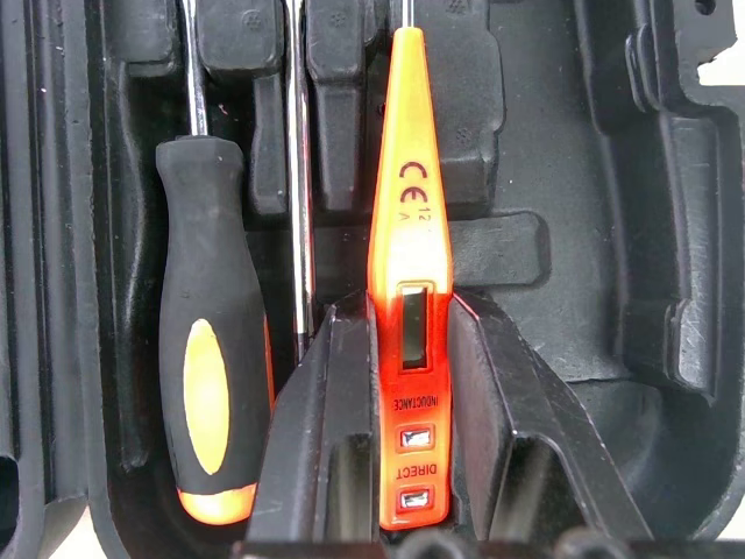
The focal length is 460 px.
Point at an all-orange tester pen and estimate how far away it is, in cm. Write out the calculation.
Position in the image: (404, 268)
Endpoints: (367, 276), (452, 276)
Size in pixels = 452 − 367 = 85 px
Real size ≈ 1.7 cm
Distance = focal length × real size / size in pixels = 460 × 1.7 / 85 = 9.2 cm
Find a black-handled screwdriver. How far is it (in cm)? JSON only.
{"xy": [215, 386], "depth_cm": 9.2}
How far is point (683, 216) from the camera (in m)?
0.103
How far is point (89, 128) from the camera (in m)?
0.090
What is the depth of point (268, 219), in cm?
10.2
